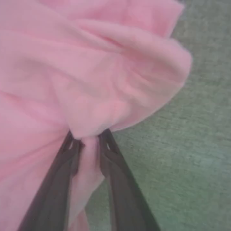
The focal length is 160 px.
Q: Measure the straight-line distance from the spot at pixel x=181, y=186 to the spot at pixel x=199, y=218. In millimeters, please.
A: 22 mm
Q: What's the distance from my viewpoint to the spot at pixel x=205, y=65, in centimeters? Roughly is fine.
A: 8 cm
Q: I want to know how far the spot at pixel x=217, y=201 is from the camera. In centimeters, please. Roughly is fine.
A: 9 cm
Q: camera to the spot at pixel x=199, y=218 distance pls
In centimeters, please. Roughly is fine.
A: 10 cm
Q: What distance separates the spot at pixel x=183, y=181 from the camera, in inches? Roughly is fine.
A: 4 in
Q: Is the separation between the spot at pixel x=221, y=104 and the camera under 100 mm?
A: yes
